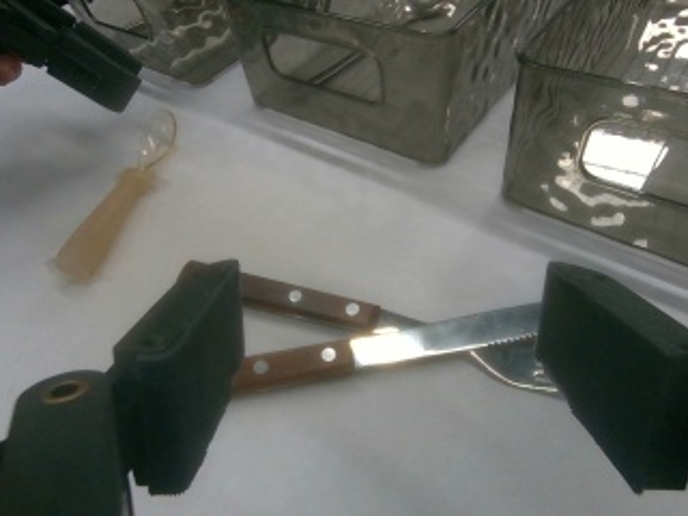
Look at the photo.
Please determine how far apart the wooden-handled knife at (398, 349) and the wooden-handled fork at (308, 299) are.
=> The distance is about 4.5 centimeters.
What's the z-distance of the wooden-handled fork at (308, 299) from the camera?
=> Roughly 20.4 centimeters from the viewpoint.
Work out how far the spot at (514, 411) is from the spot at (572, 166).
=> Roughly 10.7 centimeters.
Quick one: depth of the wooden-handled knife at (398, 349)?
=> Estimated at 18.7 centimeters.
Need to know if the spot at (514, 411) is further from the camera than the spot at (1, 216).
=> nope
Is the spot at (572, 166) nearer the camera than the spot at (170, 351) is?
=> nope
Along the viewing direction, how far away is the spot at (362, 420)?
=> The depth is 17.8 centimeters.
